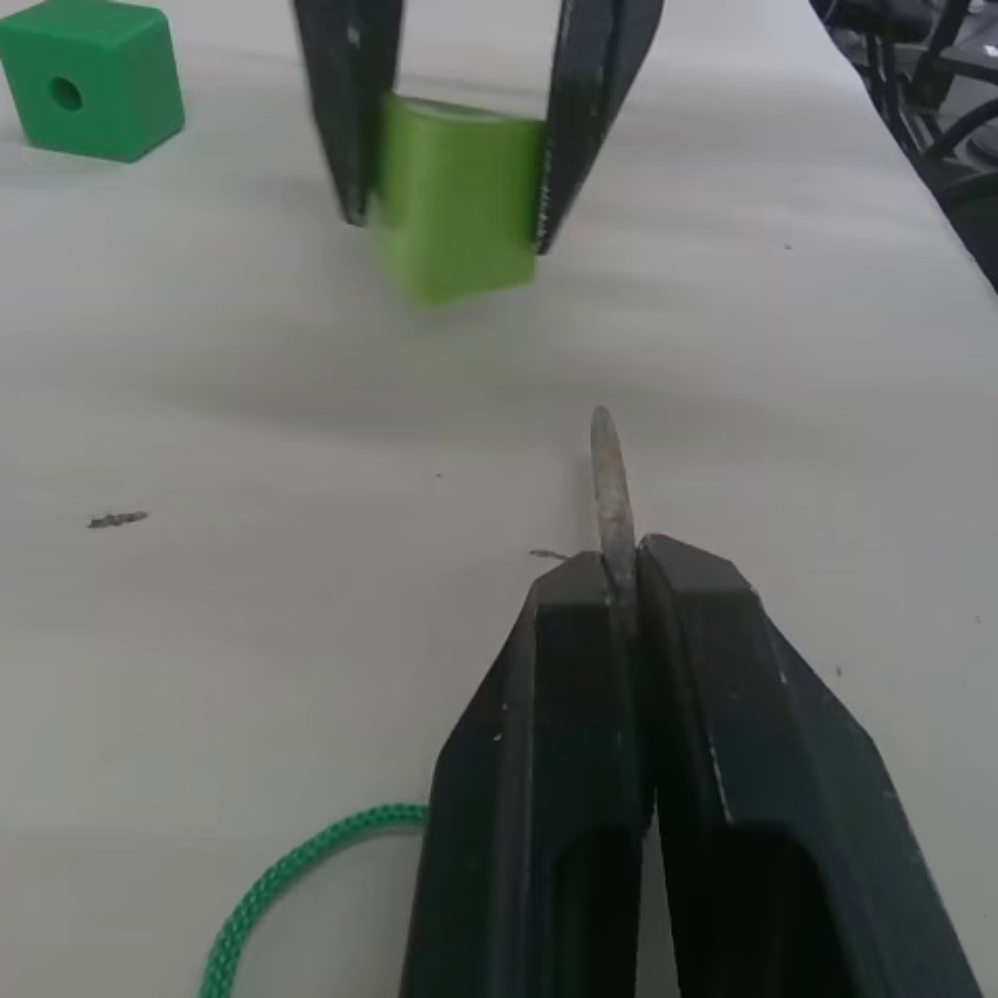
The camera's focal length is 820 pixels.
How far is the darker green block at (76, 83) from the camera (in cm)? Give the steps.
Physical span ~ 3.9 cm
Edges: (13, 96), (176, 64)
Span in pixels = sqrt((176 - 13)**2 + (96 - 64)**2) = 166 px
Distance = focal length * physical span / span in pixels = 820 * 3.9 / 166 = 19.3 cm
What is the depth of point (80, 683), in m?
0.096
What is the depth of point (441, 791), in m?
0.065
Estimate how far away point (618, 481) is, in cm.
12.2
